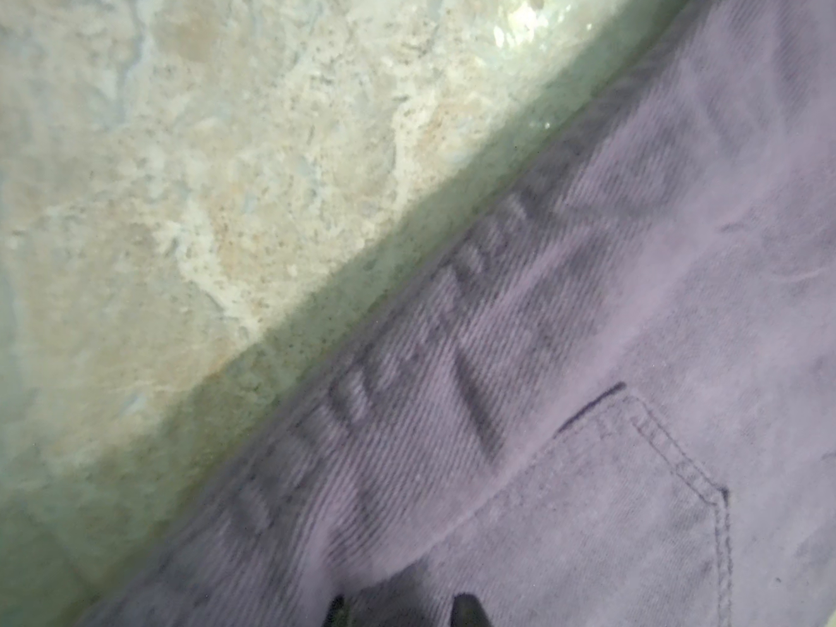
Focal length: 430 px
**Does 3 inches of forward motion undershoot the fabric at column 628, row 430, in terms of where the gripper's fingertips end up? True or false?**
false

**If the gripper's fingertips can go 0.98 inches, is the back pocket at column 594, row 557 close enough to reach in a straight line? True or false?**
false

**Would the fabric at column 628, row 430 need to travel left to come in line with the gripper, which stays still? True or false?**
true

**I need the gripper to get away from the fabric at column 628, row 430. In the image, should it go down or up?**
down

